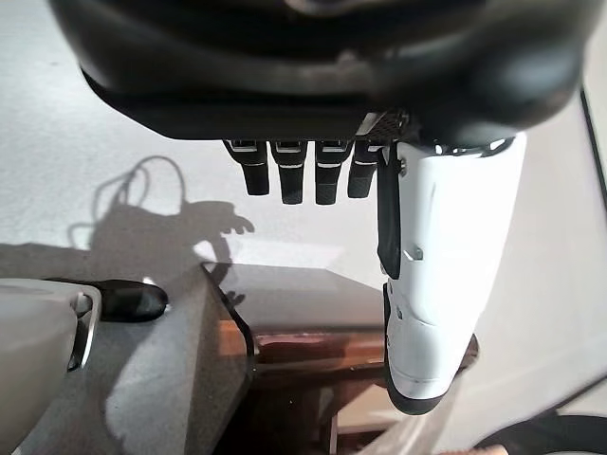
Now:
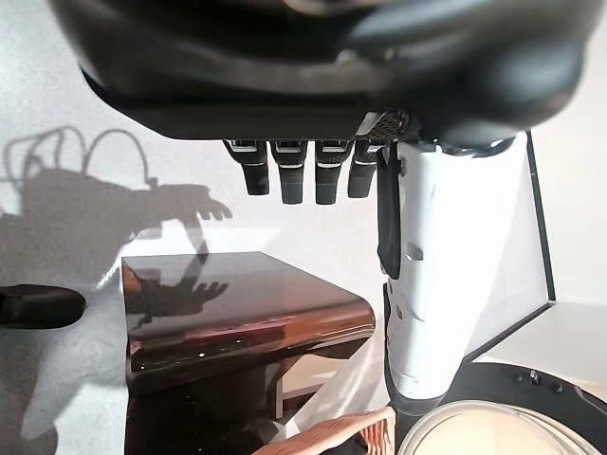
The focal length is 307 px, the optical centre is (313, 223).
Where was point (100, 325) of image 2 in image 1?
[176, 327]
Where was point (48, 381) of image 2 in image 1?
[126, 377]
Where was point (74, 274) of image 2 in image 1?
[159, 274]
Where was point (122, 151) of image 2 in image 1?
[211, 162]
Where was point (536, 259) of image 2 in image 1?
out of view
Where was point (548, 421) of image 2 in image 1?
out of view
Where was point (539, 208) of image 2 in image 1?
out of view
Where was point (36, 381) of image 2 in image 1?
[115, 376]
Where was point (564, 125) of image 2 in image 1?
out of view
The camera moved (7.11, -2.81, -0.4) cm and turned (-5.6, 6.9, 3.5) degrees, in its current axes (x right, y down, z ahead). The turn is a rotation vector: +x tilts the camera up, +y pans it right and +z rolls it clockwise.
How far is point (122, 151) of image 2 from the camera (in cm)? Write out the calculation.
Match in image 1: (211, 162)
Lens distortion: small
Corrected for the turn = (211, 162) rotated by (5.6, -6.9, -3.5) degrees = (160, 134)
Disparity in x = 160 - 122 = 38 px
Pixels from centre = 160 - 313 = -153 px
Depth = (focal length × move right - pixels from centre × move ahead) / disparity = (307 × 7.11 - (-153) × (-0.4)) / 38 = (2182.77 - 61.2) / 38 = 2121.57 / 38 = 55.8 cm
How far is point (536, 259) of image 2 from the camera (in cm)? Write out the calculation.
Match in image 1: out of view, so can't triangulate
Depth ≈ 135.7 cm
